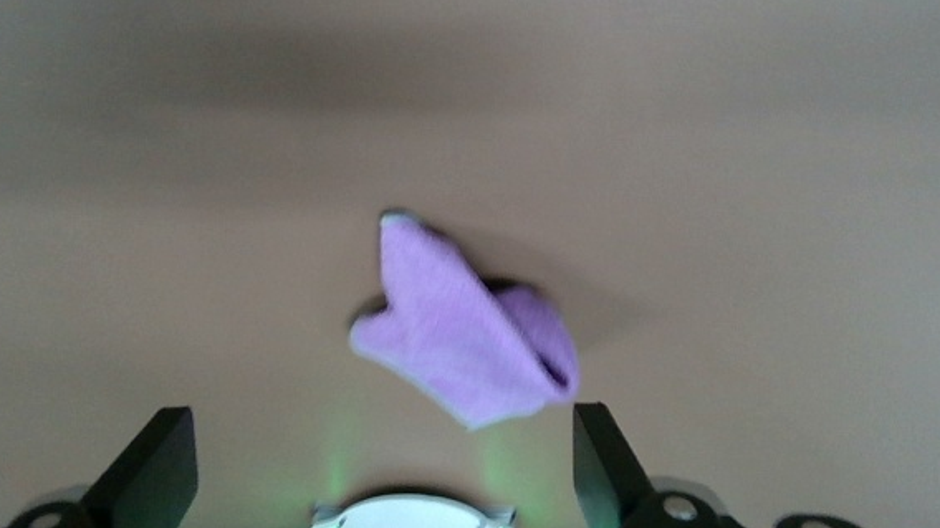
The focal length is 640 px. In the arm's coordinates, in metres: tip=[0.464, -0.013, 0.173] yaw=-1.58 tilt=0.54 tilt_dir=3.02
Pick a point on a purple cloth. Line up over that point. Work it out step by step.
Purple cloth: pixel (493, 356)
Where the gripper would land: (425, 81)
Offset right in the image ≈ 0.041 m
Offset up in the image ≈ -0.168 m
Image right, in the arm's axes = (cos(yaw), sin(yaw)) = (cos(-1.58), sin(-1.58)) = (-0.009, -1.000)
Image up, in the arm's axes = (-sin(yaw), cos(yaw)) = (1.000, -0.009)
Move = offset right * image right + offset up * image up = 0.041 * (-0.009, -1.000) + (-0.168) * (1.000, -0.009) = (-0.168, -0.039) m
New position = tip + move = (0.464, -0.013) + (-0.168, -0.039) = (0.296, -0.052) m
Distance to move = sqrt((-0.168)^2 + (-0.039)^2) = 0.172 m
Lined up to begin with (within 0.02 m)? 0.172 >= 0.02, so no
